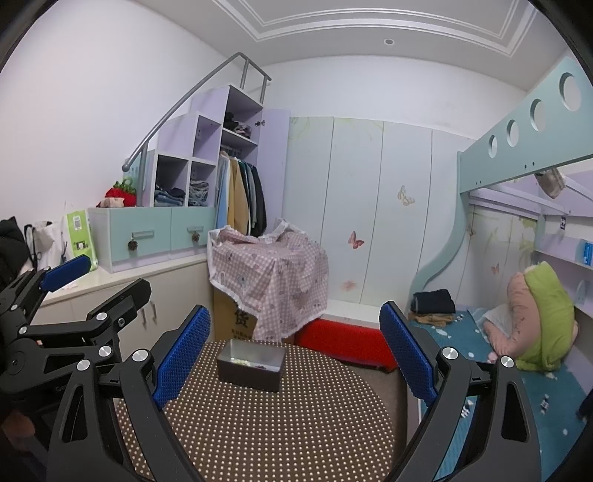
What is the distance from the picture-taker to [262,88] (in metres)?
1.721

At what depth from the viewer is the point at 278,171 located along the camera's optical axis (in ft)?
5.926

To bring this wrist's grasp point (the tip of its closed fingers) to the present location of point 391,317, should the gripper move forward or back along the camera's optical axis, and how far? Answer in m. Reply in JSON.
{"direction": "back", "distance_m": 0.029}

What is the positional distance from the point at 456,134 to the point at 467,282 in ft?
3.817

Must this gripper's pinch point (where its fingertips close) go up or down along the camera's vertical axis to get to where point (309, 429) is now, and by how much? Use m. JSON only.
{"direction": "down", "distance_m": 0.307}

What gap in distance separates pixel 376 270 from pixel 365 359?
678mm

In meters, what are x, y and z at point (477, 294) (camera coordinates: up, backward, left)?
(-0.380, -1.359, -1.485)

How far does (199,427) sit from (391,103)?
2148 mm

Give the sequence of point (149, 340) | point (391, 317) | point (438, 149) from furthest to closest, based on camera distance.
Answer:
point (438, 149) → point (149, 340) → point (391, 317)

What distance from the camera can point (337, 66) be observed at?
1583mm

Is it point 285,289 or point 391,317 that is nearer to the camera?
point 391,317

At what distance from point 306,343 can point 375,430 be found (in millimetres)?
1311

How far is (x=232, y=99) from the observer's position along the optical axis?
1.496 m

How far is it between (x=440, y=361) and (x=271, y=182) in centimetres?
187.2

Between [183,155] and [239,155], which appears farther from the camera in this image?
[239,155]

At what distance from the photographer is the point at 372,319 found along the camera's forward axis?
1.487 meters

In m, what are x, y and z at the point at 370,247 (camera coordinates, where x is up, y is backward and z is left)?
(0.002, -1.686, -0.598)

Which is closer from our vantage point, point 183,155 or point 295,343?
point 183,155

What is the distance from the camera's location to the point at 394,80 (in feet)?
4.669

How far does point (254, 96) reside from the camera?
1860mm

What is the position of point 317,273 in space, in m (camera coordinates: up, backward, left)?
(-0.179, -1.591, -0.179)

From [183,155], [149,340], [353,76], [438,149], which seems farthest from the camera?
[353,76]

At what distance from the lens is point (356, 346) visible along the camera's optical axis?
1.444 m

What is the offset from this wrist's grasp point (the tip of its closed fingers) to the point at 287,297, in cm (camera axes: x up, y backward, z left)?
(-24.0, -111.8, 2.5)

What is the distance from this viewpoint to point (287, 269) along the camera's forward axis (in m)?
1.240

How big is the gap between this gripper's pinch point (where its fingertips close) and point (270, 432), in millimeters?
360

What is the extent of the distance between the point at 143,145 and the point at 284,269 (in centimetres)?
98.7
